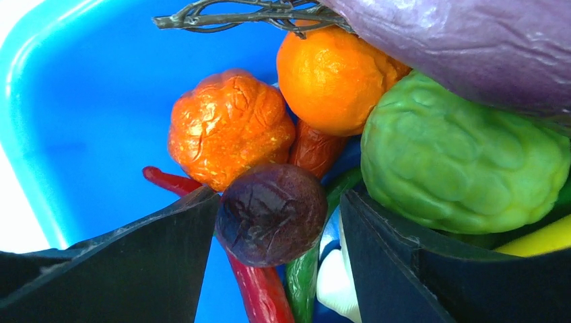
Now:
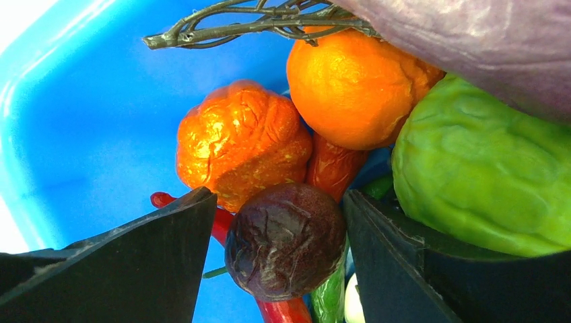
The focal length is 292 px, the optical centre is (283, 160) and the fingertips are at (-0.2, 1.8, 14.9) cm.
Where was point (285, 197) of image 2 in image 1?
[271, 178]
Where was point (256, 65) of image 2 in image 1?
[249, 56]
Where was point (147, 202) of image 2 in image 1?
[139, 174]
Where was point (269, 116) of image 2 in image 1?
[258, 101]
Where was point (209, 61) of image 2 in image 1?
[207, 47]
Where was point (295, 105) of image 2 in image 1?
[282, 93]
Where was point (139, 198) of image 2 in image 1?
[132, 169]
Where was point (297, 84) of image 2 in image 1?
[286, 72]
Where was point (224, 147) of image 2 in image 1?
[216, 126]
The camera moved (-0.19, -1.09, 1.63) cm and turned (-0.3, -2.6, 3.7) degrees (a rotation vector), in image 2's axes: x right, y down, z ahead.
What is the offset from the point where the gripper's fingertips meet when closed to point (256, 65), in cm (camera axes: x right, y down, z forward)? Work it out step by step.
Match in image 1: (249, 56)
Lens distortion: small
Without the rotation = (249, 56) rotated by (0.3, 2.6, -3.7) degrees = (256, 57)
Shift in y = 57 - 65 = -8 px, too small to triangulate
Depth: about 15.6 cm
Right of the camera = (x - centre x) * depth / focal length = (256 - 283) * 15.6 / 292 = -1.4 cm
Down from the camera = (y - centre y) * depth / focal length = (65 - 160) * 15.6 / 292 = -5.1 cm
Offset = (right, down, depth) - fingertips = (-1.4, -5.1, 15.6) - (-0.2, 1.8, 14.9) = (-1.2, -6.9, 0.7) cm
Between the fingers? no
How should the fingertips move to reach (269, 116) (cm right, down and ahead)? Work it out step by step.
Match in image 1: (258, 101)
Lens distortion: small
Without the rotation = (258, 101) rotated by (0.3, 2.6, -3.7) degrees = (267, 101)
Shift in y = 101 - 116 = -15 px
Pixels from centre = 101 - 160 = -59 px
Depth = (focal length * move down - pixels from centre * move ahead) / shift = (292 * (-1.09) - (-59) * 1.63) / (-15) = (-318.28 - (-96.17)) / (-15) = -222.11 / (-15) = 14.8 cm
Right of the camera = (x - centre x) * depth / focal length = (269 - 283) * 14.8 / 292 = -0.7 cm
Down from the camera = (y - centre y) * depth / focal length = (116 - 160) * 14.8 / 292 = -2.2 cm
Offset = (right, down, depth) - fingertips = (-0.7, -2.2, 14.8) - (-0.2, 1.8, 14.9) = (-0.5, -4.0, -0.1) cm
Between the fingers? no
